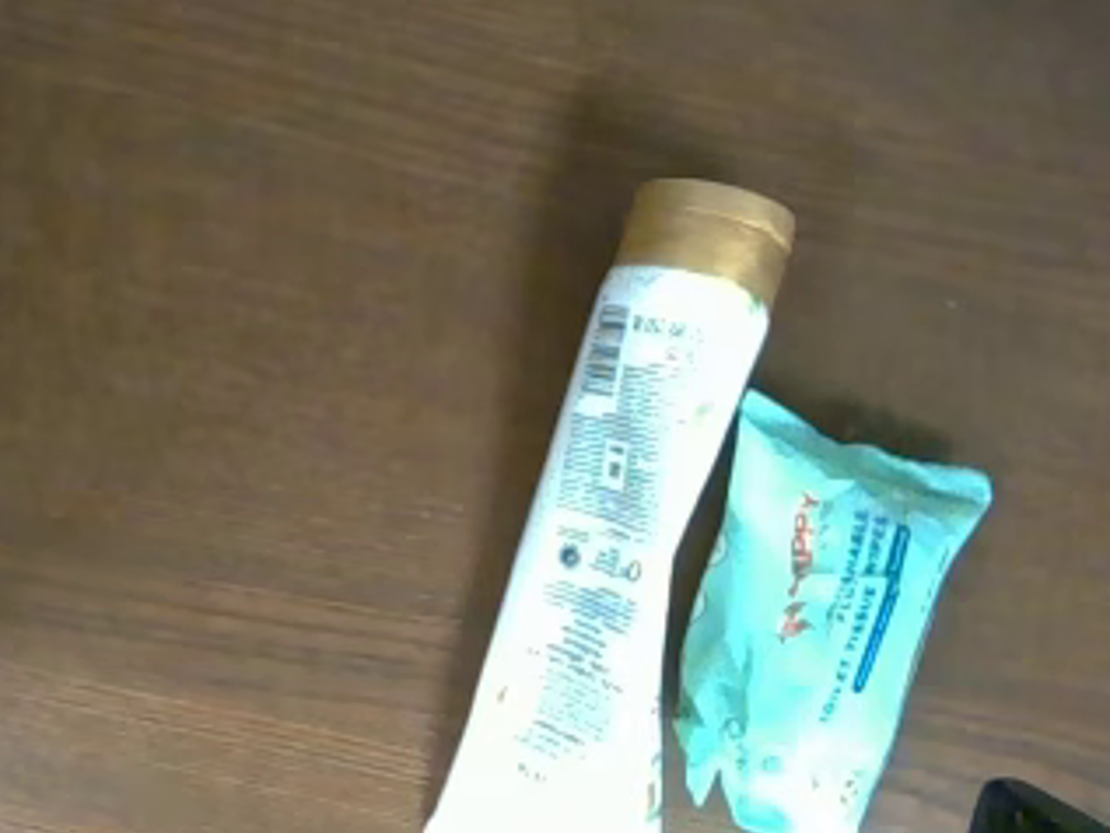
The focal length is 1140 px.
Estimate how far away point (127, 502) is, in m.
0.35
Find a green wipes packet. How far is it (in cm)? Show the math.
Location: (852, 519)
Endpoints: (736, 819), (867, 449)
Size in pixels = sqrt((867 - 736)**2 + (819 - 449)**2) = 393 px
Actual size ~ 11.5 cm
Distance = focal length * actual size / size in pixels = 1140 * 11.5 / 393 = 33.4 cm
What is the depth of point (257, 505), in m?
0.35
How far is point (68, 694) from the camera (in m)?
0.35
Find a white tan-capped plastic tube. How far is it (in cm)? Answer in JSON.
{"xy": [551, 803], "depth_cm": 32.4}
